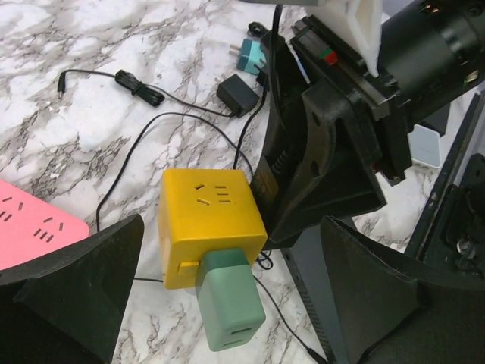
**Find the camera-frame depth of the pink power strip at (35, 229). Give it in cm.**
27.3

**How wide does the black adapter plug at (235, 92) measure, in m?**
0.054

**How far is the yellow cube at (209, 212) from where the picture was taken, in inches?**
7.1

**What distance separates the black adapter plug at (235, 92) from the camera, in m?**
0.398

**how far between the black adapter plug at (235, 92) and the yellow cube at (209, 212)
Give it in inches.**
10.2

